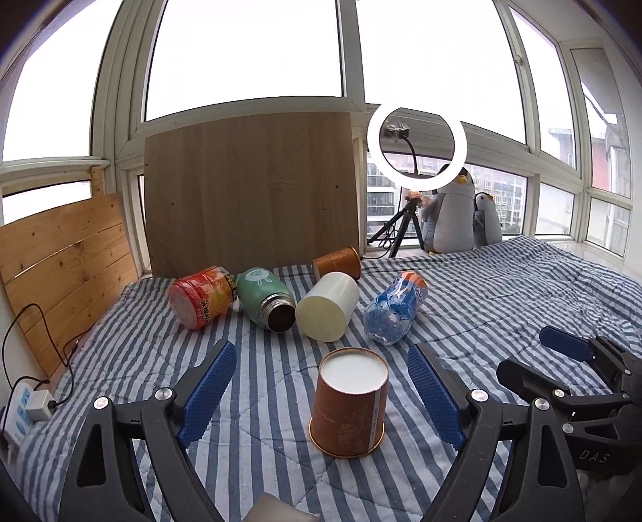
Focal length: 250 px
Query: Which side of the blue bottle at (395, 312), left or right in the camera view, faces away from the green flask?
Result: Right.
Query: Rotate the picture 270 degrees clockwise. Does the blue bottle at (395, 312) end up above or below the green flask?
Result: Above.
